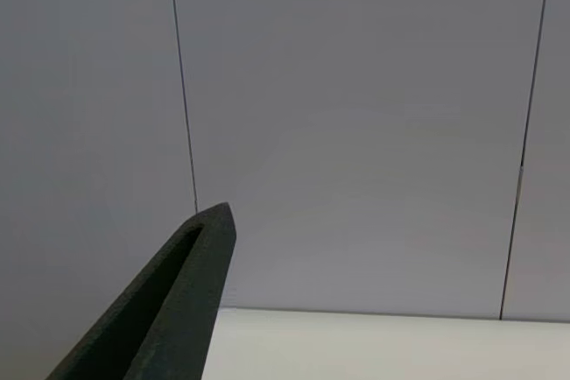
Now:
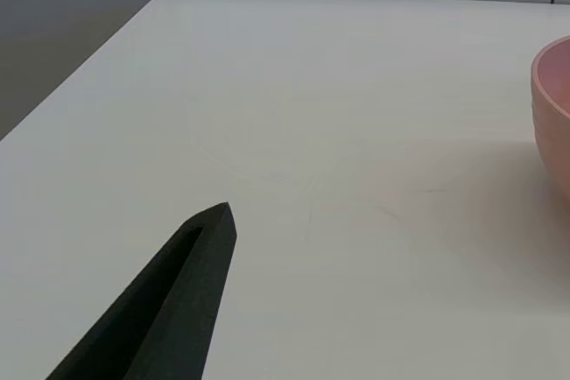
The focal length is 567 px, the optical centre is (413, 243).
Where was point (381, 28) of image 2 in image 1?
[371, 351]
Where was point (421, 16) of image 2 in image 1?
[402, 335]
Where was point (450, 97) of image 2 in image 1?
out of view
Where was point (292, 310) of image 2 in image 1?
out of view
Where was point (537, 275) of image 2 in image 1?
out of view
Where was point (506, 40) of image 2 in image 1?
[464, 363]
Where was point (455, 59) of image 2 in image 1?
out of view
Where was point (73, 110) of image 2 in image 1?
out of view
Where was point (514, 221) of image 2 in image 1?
out of view
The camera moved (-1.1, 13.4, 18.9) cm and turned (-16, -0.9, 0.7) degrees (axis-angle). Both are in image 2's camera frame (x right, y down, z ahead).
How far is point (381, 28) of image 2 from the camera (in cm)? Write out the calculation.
Same point in image 1: (371, 351)
Lens distortion: small
With the camera's turn undone = (371, 351) rotated by (16, 0.9, -0.7) degrees = (381, 192)
Parallax in y = 192 - 28 = 164 px
Pixels from centre = 192 - 243 = -51 px
Depth = (focal length * move down - pixels from centre * move ahead) / parallax = (567 * 13.4 - (-51) * 18.9) / 164 = (7597.8 - (-963.9)) / 164 = 8561.7 / 164 = 52.2 cm
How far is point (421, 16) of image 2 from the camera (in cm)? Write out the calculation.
Same point in image 1: (402, 335)
Lens distortion: small
With the camera's turn undone = (402, 335) rotated by (16, 0.9, -0.7) degrees = (411, 176)
Parallax in y = 176 - 16 = 160 px
Pixels from centre = 176 - 243 = -67 px
Depth = (focal length * move down - pixels from centre * move ahead) / parallax = (567 * 13.4 - (-67) * 18.9) / 160 = (7597.8 - (-1266.3)) / 160 = 8864.1 / 160 = 55.4 cm
